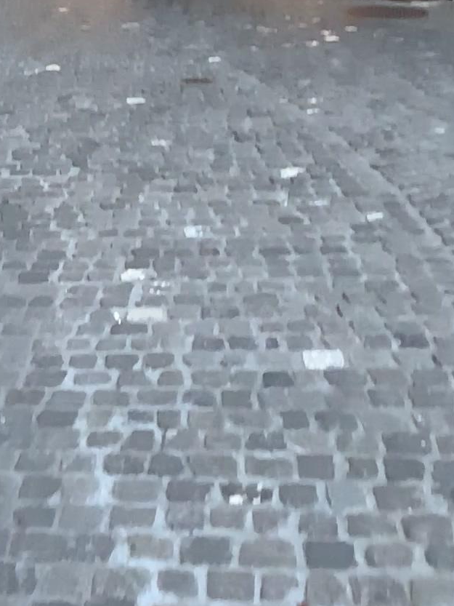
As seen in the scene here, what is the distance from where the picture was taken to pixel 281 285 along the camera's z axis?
357cm

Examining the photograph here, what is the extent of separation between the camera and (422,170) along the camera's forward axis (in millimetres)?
4853

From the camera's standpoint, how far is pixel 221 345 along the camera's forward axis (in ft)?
10.3

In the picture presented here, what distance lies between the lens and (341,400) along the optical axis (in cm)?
285

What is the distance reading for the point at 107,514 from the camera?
235 centimetres

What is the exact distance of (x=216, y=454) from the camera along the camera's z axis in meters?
2.59

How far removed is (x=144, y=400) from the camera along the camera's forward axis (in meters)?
2.84

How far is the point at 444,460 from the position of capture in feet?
8.47

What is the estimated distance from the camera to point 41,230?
4.00 meters
